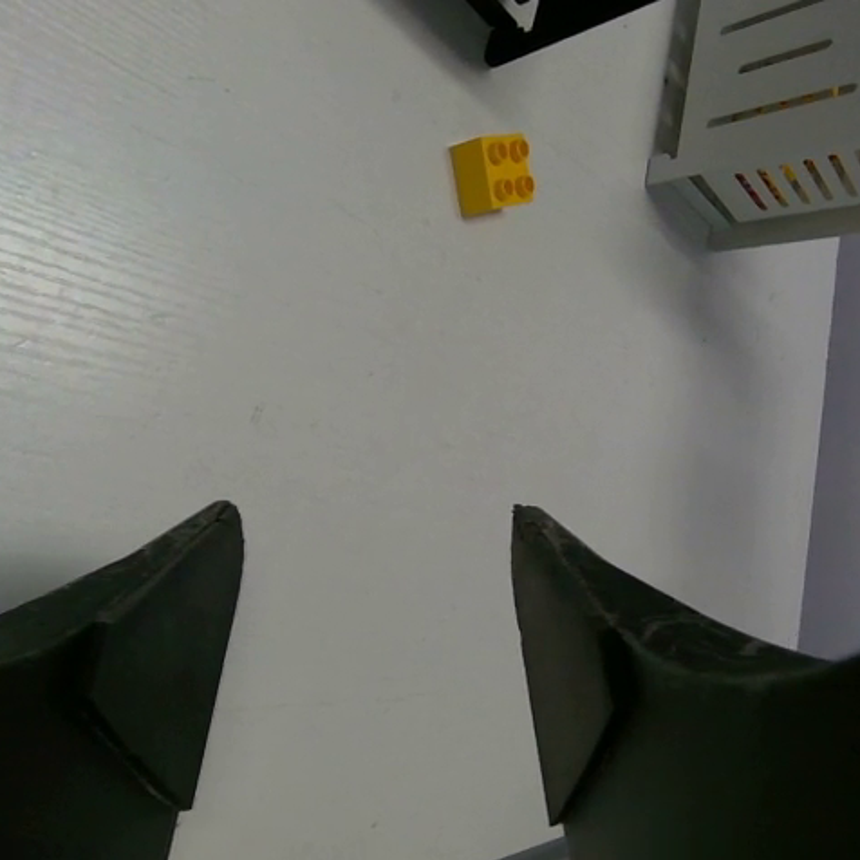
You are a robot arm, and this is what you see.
For alignment with the white container at (794, 172), is a rightward move of the end effector required? Yes
Distance of the white container at (794, 172) from the lens? 421 millimetres
